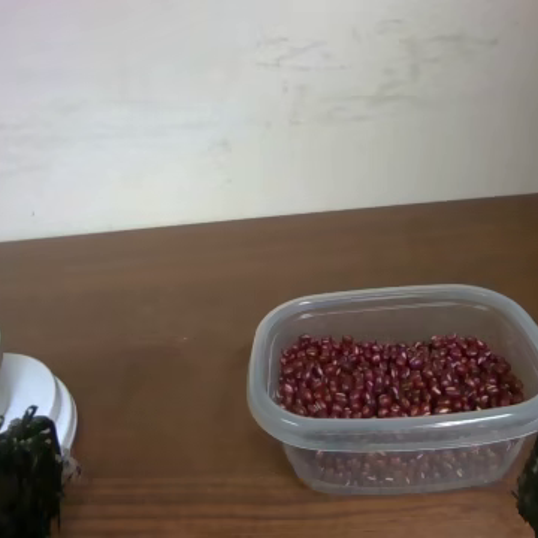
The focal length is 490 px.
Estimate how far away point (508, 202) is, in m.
0.59
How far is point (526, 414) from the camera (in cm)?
21.9
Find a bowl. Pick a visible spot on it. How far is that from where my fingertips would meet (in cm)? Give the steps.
Where the fingertips would meet: pixel (298, 446), depth ~ 9.5 cm
Bowl: pixel (434, 447), depth ~ 21.5 cm
Forward = object depth - fingertip depth = 21.5 - 9.5 = 12.0 cm
Right of the fingertips ~ 6.0 cm
Down from the fingertips ~ 4.5 cm
Distance = sqrt(forward**2 + right**2 + down**2) = sqrt(12.0**2 + 6.0**2 + 4.5**2) = 14.2 cm
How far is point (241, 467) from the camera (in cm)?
29.6
